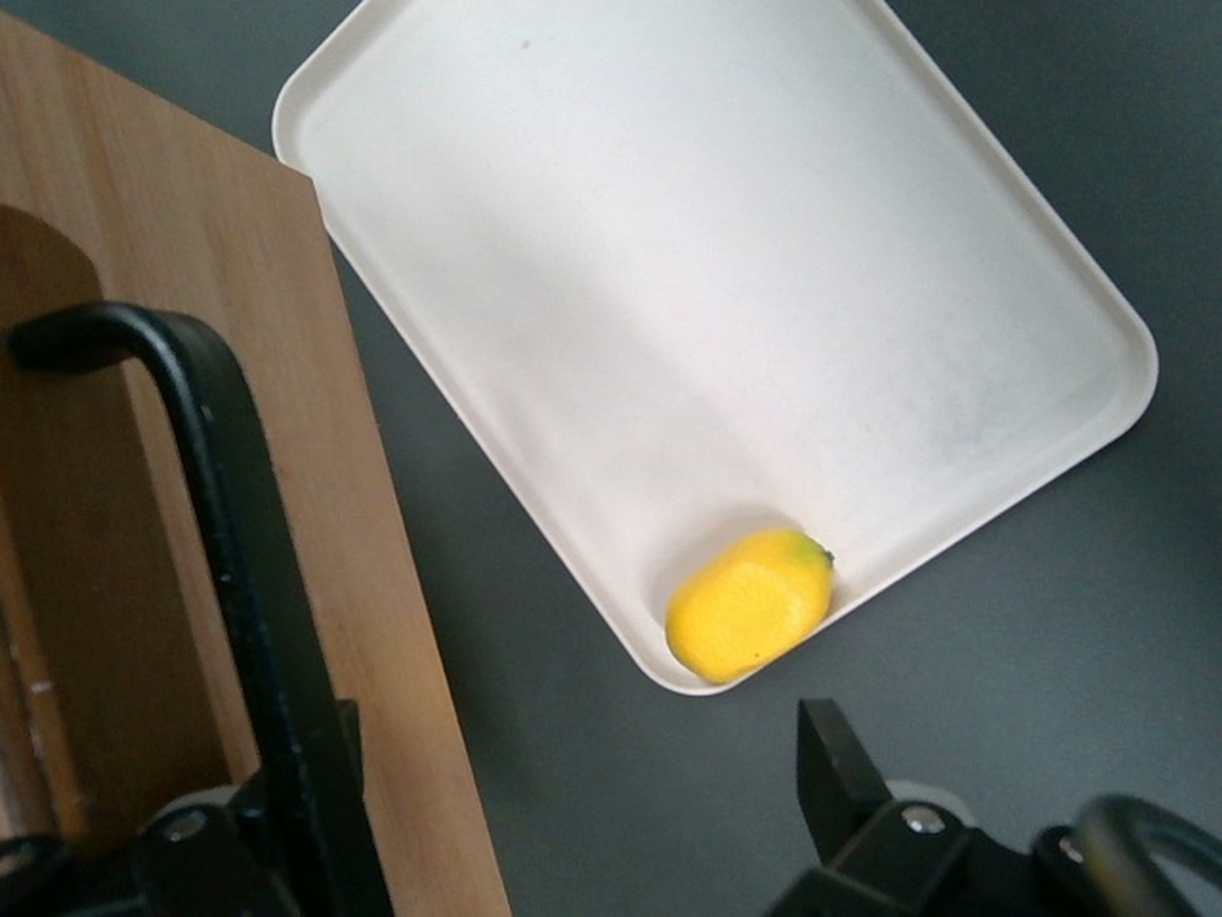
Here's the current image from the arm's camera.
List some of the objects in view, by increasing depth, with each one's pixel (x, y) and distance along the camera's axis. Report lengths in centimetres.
- wooden box: [121, 700]; 11.9 cm
- yellow lemon: [755, 602]; 30.9 cm
- white tray: [692, 277]; 34.8 cm

